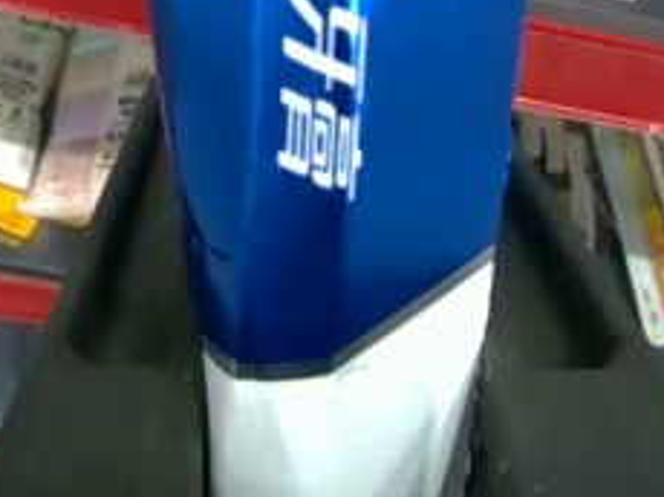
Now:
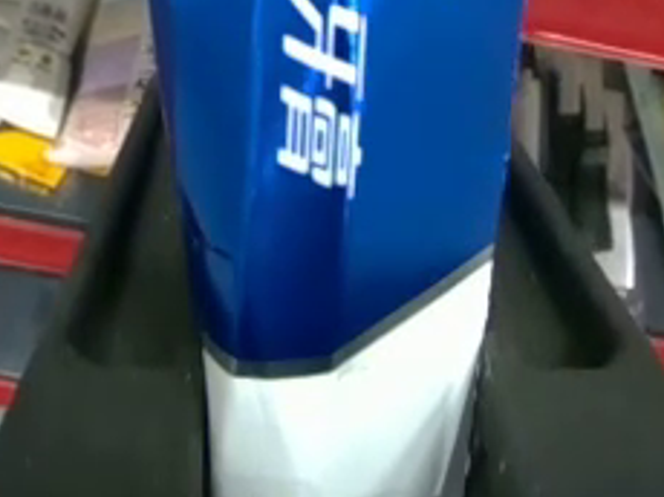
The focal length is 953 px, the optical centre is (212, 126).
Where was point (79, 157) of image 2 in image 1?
[51, 208]
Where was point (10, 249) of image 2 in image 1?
out of view
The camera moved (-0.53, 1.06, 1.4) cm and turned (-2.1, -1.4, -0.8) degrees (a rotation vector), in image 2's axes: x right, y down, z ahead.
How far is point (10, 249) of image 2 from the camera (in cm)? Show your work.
Same point in image 1: out of view, so can't triangulate
Depth by eye ≈ 73.0 cm
